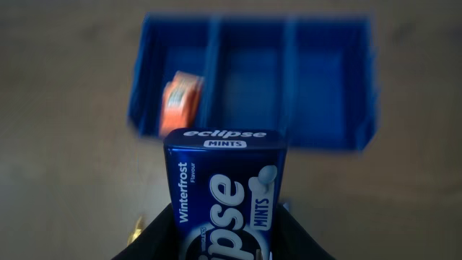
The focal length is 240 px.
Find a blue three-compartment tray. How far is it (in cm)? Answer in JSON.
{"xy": [249, 83], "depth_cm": 36.9}
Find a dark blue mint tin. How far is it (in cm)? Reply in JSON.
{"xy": [225, 195], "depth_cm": 6.8}
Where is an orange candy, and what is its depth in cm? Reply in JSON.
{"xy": [181, 102], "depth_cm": 31.9}
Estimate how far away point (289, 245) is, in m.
0.061
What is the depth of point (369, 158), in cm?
33.4
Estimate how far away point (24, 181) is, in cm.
35.5
